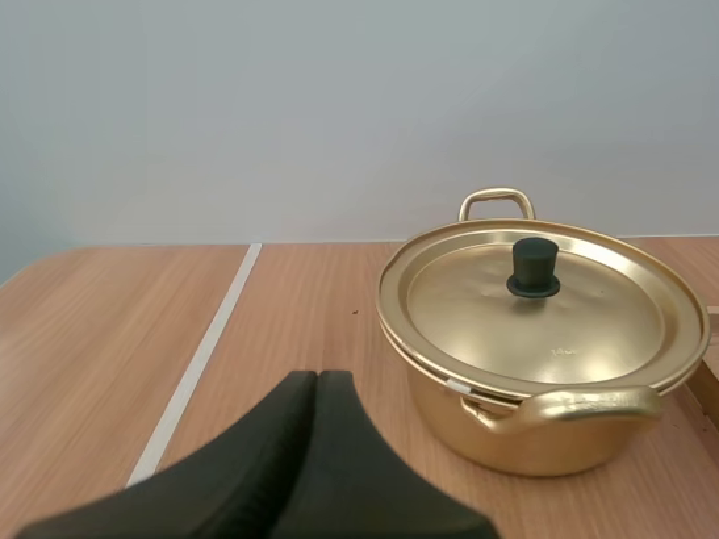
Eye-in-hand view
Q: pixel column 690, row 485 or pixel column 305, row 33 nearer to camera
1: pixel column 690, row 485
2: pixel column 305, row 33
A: 1: pixel column 690, row 485
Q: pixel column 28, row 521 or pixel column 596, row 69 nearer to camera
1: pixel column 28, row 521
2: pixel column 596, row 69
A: 1: pixel column 28, row 521
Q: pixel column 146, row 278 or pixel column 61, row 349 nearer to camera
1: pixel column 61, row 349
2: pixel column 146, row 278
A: 1: pixel column 61, row 349
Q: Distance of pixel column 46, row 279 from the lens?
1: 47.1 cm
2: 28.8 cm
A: 1: 47.1 cm
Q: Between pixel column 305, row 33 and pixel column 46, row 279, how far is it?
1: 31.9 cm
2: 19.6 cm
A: 1: 31.9 cm
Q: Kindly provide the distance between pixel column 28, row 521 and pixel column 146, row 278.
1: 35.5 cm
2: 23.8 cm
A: 2: 23.8 cm
